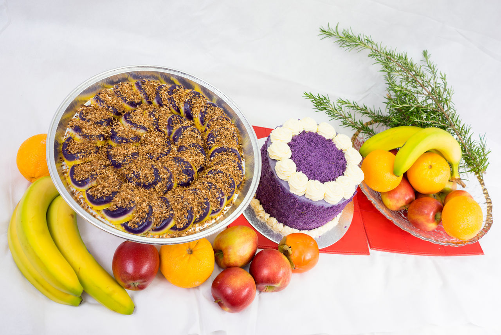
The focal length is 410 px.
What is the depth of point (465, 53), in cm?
93.1
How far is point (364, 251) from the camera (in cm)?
74.8
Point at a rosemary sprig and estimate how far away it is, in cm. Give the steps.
Location: (403, 99)
Endpoints: (320, 34), (489, 150)
Size in the image = √((489 − 320)² + (150 − 34)²) = 205 px
Physical size ≈ 41.9 cm
Depth = focal length × physical size ÷ size in the image = 410 × 41.9 ÷ 205 = 83.8 cm
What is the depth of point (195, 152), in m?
0.619
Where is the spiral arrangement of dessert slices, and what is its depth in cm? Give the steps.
Location: (153, 157)
Endpoints: (64, 141), (243, 174)
Size in the image = √((243 − 64)² + (174 − 141)²) = 182 px
Physical size ≈ 26.3 cm
Depth = focal length × physical size ÷ size in the image = 410 × 26.3 ÷ 182 = 59.2 cm
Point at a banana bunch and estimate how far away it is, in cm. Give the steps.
Location: (58, 251)
Endpoints: (19, 201), (121, 313)
Size in the image = √((121 − 19)² + (313 − 201)²) = 151 px
Physical size ≈ 21.0 cm
Depth = focal length × physical size ÷ size in the image = 410 × 21.0 ÷ 151 = 57.0 cm
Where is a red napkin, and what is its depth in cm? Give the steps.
Location: (339, 247)
Endpoints: (253, 127), (368, 252)
Size in the image = √((368 − 253)² + (252 − 127)²) = 170 px
Physical size ≈ 30.7 cm
Depth = focal length × physical size ÷ size in the image = 410 × 30.7 ÷ 170 = 74.0 cm
